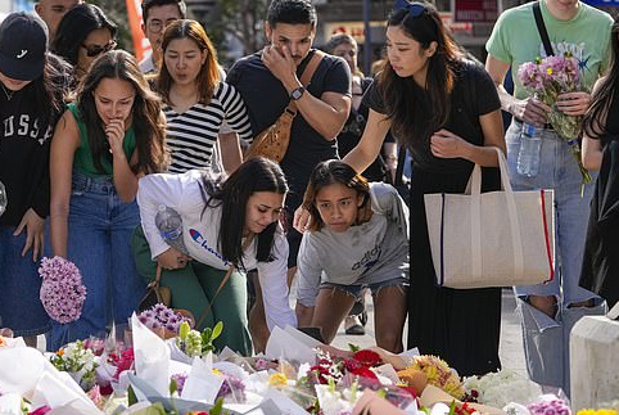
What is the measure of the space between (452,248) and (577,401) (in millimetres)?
2376

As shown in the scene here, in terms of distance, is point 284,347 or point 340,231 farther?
point 340,231

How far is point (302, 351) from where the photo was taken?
354 inches

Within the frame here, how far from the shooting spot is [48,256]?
11.1m

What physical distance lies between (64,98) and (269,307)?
4.50 ft

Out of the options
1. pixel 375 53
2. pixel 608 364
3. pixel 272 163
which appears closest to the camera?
pixel 608 364

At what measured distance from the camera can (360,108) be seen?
54.5 feet

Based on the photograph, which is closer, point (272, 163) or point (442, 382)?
point (442, 382)

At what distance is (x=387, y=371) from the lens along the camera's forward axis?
8572mm

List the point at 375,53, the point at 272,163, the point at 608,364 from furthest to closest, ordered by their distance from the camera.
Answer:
the point at 375,53 > the point at 272,163 > the point at 608,364

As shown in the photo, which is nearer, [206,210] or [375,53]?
[206,210]

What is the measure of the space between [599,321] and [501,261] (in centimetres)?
232

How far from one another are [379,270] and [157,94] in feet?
4.71

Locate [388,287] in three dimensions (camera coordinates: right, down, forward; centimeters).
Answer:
(38, 38, 1211)

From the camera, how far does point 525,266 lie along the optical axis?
10.8 m

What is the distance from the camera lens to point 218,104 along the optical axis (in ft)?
39.1

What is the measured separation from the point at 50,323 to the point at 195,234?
79 cm

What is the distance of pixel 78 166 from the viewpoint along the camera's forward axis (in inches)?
440

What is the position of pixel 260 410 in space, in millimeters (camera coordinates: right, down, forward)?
(-132, 540, 6697)

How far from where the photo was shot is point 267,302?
35.5 ft

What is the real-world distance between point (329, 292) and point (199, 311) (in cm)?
155

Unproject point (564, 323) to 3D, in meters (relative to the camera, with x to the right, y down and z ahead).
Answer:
(1.20, 0.54, 11.88)

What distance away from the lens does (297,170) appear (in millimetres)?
12534
